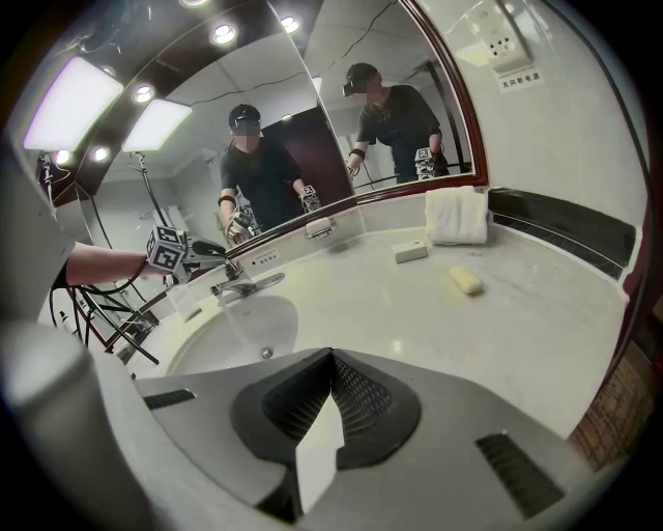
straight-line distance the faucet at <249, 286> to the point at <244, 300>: 4.8cm
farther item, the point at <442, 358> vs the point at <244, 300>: the point at <244, 300>
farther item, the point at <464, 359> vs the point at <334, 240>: the point at <334, 240>
